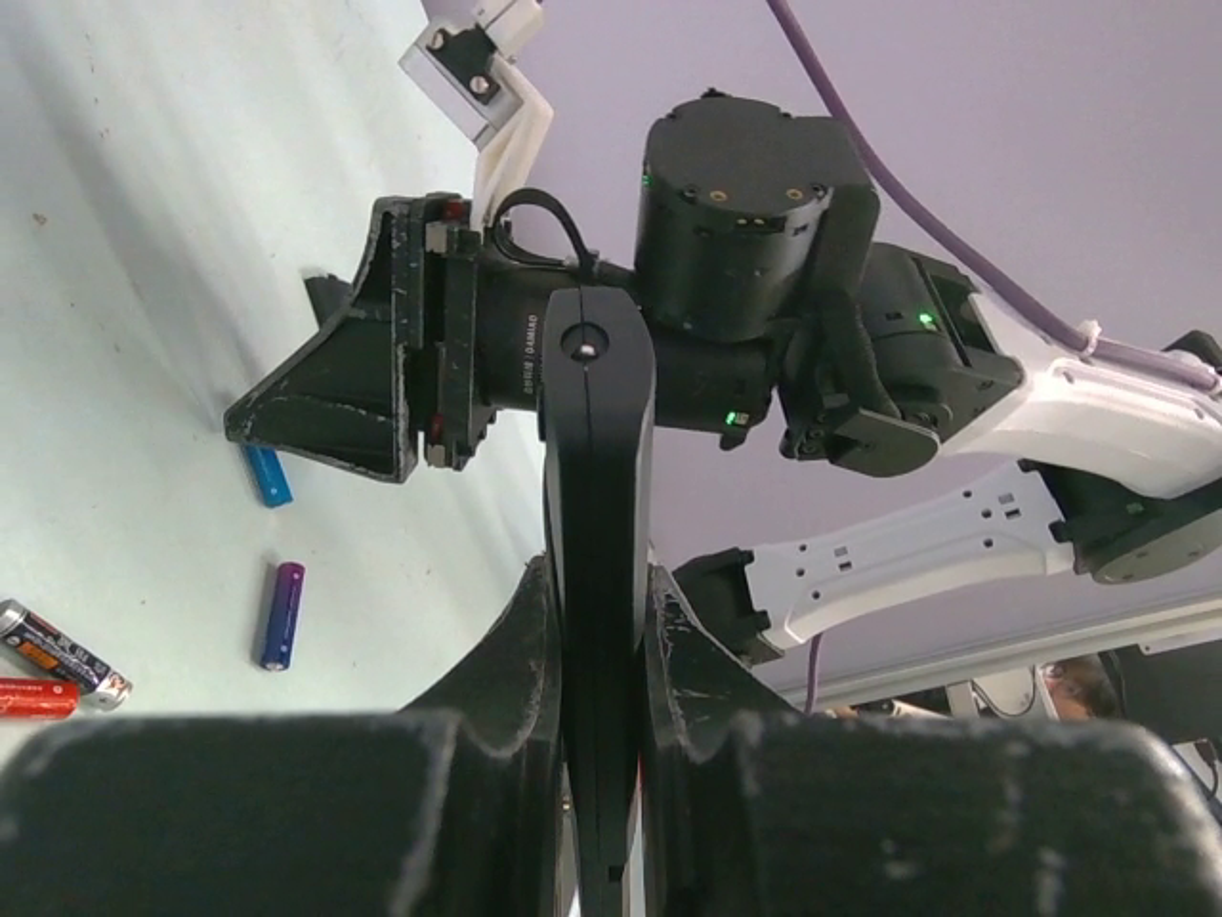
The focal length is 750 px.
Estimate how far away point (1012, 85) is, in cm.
69.7
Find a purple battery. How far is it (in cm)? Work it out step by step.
Pixel: (291, 574)
Edges: (273, 669), (293, 561)
Apparent size = √((293 - 273)² + (669 - 561)²) = 110 px
Actual size ≈ 4.3 cm
Depth = focal length · actual size / apparent size = 750 · 4.3 / 110 = 29.3 cm
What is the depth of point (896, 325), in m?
0.278
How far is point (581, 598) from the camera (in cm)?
10.0
